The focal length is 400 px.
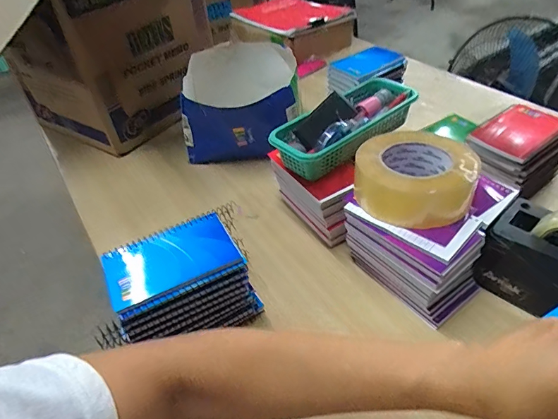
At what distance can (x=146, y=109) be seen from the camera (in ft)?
2.74

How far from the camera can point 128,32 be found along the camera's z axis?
0.77 metres

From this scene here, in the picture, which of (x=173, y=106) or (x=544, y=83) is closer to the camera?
(x=173, y=106)

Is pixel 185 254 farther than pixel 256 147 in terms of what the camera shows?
No

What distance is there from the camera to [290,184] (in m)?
0.62

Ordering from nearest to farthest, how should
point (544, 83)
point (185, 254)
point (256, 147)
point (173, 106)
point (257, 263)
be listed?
1. point (185, 254)
2. point (257, 263)
3. point (256, 147)
4. point (173, 106)
5. point (544, 83)

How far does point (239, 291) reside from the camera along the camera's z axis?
445 millimetres

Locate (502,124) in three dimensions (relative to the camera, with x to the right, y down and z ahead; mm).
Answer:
(345, -132, 622)

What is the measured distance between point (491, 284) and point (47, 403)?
1.511 feet

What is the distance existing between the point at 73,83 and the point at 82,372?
799 millimetres

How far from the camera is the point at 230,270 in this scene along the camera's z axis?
418 millimetres

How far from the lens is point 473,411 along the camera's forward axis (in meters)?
0.27

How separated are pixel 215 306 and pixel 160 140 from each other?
519 mm

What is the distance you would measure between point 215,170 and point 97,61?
0.36 meters

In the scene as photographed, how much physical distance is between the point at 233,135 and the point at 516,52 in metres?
0.79

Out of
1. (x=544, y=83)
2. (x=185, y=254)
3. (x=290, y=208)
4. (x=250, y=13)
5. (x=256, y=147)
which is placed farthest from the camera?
(x=544, y=83)

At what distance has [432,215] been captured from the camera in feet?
1.44

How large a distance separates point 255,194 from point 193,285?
0.31m

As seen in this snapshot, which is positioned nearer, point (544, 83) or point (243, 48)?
point (243, 48)

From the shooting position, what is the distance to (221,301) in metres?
0.44

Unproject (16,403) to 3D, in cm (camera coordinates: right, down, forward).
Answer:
(-13.6, 10.0, 21.0)

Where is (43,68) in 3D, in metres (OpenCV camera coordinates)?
(-0.468, -0.279, 0.805)

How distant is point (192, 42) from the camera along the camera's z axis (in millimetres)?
875
